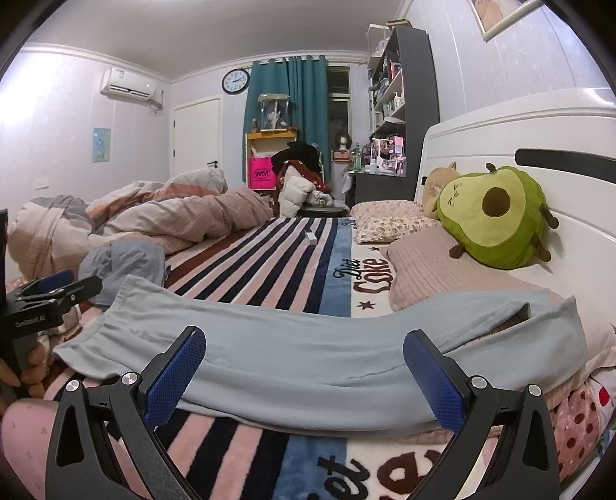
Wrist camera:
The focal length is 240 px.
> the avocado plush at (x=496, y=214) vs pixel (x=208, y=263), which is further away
Looks like pixel (x=208, y=263).
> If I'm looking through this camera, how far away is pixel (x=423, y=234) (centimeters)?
Pixel (x=423, y=234) sits about 65.9 centimeters away.
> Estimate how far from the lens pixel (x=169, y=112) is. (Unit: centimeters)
Looks like 271.3 centimeters.
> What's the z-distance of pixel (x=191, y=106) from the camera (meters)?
Pixel (x=191, y=106) sits about 2.685 meters away.
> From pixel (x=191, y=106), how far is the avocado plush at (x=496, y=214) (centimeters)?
Around 380.0 centimeters.
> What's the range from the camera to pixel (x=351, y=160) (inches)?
About 106.6 inches.
